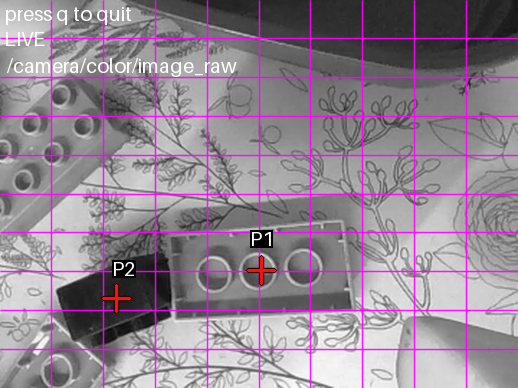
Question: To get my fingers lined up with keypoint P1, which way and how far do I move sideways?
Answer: right 1.0 inches

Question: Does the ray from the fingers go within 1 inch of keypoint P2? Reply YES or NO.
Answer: NO

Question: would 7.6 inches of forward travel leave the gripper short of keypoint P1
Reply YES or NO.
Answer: NO

